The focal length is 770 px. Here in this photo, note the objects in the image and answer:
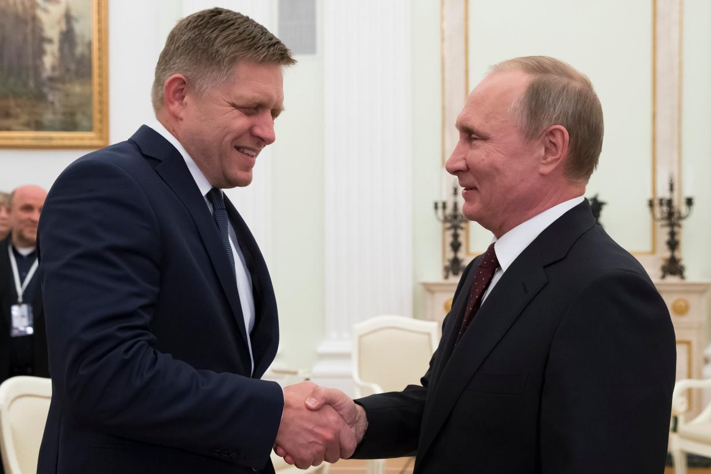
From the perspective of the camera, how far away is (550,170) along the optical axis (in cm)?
186

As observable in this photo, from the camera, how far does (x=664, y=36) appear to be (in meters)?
6.99

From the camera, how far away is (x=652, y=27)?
7.02 meters

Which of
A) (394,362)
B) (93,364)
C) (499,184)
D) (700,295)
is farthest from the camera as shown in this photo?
(700,295)

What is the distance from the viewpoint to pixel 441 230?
7176 millimetres

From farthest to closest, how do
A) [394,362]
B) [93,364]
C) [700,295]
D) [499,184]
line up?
[700,295] → [394,362] → [499,184] → [93,364]

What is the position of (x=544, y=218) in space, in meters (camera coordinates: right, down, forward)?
(0.46, -0.04, 1.88)

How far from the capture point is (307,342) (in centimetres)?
726

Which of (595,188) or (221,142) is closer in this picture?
(221,142)

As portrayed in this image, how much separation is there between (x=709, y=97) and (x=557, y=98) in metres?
5.87

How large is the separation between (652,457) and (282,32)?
249 inches

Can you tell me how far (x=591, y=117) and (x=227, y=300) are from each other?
0.98m

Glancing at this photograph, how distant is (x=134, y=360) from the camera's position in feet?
5.24

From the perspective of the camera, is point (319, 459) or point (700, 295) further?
point (700, 295)

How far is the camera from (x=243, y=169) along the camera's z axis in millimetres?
2061

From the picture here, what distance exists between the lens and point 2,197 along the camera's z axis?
227 inches

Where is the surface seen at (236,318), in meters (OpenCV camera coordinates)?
(-0.28, 0.19, 1.82)

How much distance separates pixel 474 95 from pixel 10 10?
21.4ft

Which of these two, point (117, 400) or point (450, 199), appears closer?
point (117, 400)

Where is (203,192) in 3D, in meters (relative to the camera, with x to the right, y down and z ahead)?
(-0.40, -0.12, 2.01)

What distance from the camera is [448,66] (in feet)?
23.5

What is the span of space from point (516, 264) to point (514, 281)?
5 cm

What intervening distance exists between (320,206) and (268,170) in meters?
0.59
